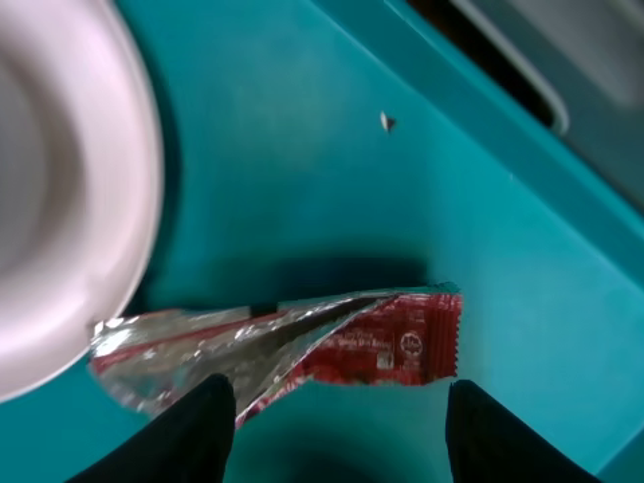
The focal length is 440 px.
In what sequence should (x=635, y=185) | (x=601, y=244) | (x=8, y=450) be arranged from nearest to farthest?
(x=635, y=185) < (x=601, y=244) < (x=8, y=450)

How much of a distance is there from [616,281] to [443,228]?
7.6 centimetres

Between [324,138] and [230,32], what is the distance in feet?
0.166

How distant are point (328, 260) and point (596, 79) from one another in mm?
107

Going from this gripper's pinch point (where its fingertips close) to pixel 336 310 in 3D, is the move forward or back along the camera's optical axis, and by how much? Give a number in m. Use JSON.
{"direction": "forward", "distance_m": 0.050}

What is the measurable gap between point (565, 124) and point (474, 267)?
0.204 feet

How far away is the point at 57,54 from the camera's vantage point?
5.90 inches

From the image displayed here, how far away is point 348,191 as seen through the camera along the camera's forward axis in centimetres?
16.8

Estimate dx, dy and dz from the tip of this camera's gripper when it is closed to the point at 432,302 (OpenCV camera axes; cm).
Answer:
(3.4, -1.4, 4.9)

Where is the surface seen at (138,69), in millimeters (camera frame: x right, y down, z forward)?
(-60, -57, 146)

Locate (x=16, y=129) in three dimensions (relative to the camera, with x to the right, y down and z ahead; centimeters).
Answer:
(-9.7, -3.6, 14.2)

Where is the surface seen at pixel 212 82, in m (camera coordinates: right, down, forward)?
(-0.040, -0.059, 0.162)

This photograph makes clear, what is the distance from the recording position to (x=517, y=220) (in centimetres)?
16.9

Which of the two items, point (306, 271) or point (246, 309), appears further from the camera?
point (306, 271)

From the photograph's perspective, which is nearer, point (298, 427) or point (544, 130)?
point (544, 130)

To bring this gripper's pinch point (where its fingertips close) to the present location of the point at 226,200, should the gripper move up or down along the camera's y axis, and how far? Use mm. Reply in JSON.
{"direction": "up", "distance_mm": 50}

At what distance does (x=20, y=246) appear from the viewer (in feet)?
0.531

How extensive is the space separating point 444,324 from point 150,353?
0.328 ft

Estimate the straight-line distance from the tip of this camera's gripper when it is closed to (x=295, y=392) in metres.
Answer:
0.096

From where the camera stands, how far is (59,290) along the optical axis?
0.170 metres

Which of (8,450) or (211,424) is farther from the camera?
(8,450)

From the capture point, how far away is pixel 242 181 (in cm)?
16.9

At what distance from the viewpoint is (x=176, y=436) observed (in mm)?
67

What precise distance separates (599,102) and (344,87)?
3.30 inches

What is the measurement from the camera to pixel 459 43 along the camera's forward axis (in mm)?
148

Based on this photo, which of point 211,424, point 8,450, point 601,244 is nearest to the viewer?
point 211,424

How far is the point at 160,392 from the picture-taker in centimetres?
15.2
